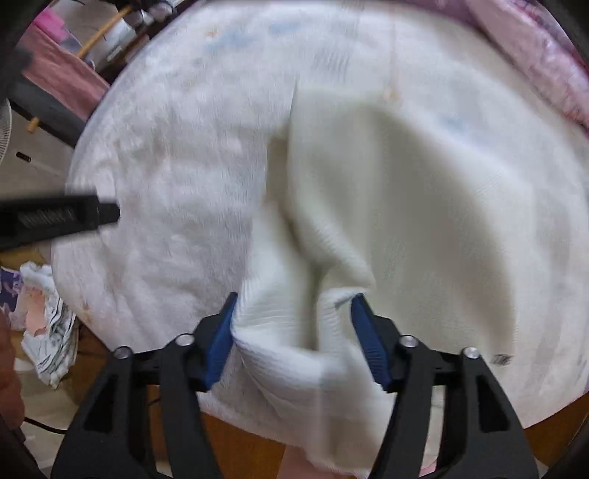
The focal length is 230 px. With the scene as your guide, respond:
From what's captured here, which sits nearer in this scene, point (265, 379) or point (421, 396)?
point (421, 396)

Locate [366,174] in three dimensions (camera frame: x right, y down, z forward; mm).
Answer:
(53, -48, 156)

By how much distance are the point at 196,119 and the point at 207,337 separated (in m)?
0.31

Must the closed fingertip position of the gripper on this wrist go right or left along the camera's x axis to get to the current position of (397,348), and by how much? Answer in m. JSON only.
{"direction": "right", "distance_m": 0.036}

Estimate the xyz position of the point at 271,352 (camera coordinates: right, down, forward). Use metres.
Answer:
(-0.011, 0.052, 0.096)

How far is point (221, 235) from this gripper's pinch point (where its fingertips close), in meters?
0.14

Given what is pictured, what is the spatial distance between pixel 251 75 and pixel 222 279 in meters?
0.29

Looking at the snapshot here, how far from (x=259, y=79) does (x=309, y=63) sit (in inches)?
3.08

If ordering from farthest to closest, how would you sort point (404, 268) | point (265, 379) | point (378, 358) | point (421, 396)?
point (404, 268)
point (265, 379)
point (378, 358)
point (421, 396)

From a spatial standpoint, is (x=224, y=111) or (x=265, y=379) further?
(x=224, y=111)

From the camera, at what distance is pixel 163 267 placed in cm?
23.5

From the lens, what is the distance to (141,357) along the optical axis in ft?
0.21

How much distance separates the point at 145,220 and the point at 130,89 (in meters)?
0.37

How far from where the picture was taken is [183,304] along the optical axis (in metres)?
0.23

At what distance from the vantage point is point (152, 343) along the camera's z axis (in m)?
0.21

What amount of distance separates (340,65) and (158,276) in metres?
0.38

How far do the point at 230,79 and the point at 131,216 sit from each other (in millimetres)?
252

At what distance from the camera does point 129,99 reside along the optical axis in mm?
312

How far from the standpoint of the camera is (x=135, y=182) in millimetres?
263

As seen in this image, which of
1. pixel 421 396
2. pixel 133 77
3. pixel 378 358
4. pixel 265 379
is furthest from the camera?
pixel 133 77

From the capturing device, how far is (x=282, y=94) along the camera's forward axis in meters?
0.26

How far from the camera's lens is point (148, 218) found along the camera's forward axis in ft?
0.81

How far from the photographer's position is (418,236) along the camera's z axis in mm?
148

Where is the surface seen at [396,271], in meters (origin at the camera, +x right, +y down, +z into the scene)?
(0.076, 0.024, 0.156)

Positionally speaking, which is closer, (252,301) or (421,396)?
(421,396)

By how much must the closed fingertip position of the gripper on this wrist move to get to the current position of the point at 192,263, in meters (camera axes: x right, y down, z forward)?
(-0.117, -0.010, 0.106)

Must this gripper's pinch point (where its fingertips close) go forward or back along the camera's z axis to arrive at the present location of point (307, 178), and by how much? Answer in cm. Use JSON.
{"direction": "forward", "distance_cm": 3.1}
